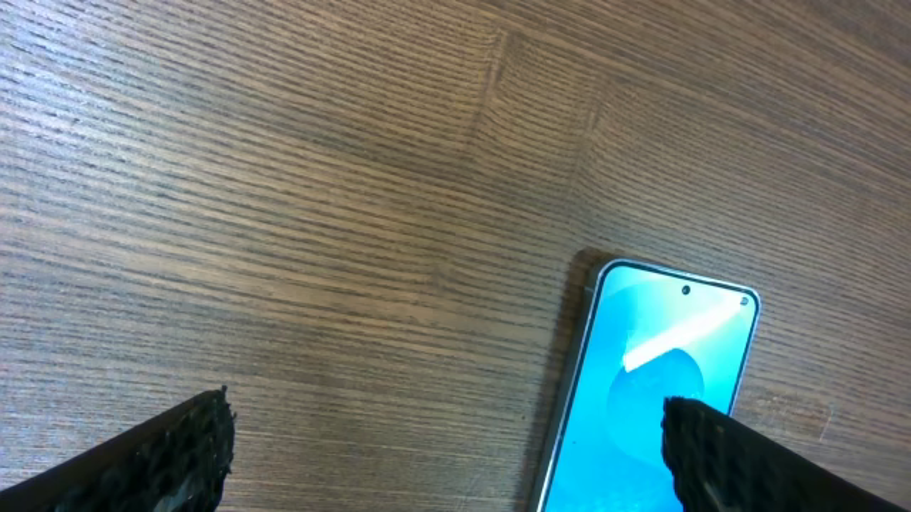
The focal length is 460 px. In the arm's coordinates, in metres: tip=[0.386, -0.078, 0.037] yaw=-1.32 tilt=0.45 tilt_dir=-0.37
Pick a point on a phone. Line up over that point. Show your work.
Phone: at (665, 329)
Going straight down, the gripper lands at: (408, 350)
Error right in the picture ≈ 0.088 m
Error up in the picture ≈ 0.003 m
Picture right, in the arm's axes = (cos(yaw), sin(yaw)) = (cos(-1.32), sin(-1.32)) = (0.248, -0.969)
Picture up, in the arm's axes = (-sin(yaw), cos(yaw)) = (0.969, 0.248)
Move = error right × picture right + error up × picture up = 0.088 × (0.248, -0.969) + 0.003 × (0.969, 0.248) = (0.025, -0.085) m
Target = tip + move = (0.386, -0.078) + (0.025, -0.085) = (0.411, -0.163) m
Distance to move = √(0.025² + (-0.085)²) = 0.089 m
Lined up before the move (within 0.02 m)? 0.089 ≥ 0.02, so no
